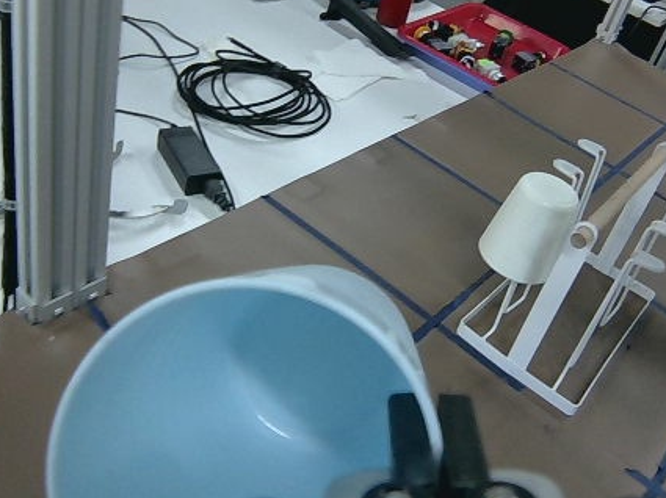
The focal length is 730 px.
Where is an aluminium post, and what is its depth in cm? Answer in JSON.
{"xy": [68, 52], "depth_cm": 46.6}
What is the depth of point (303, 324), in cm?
21.1
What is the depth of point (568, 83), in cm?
126.3
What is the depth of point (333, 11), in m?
1.401
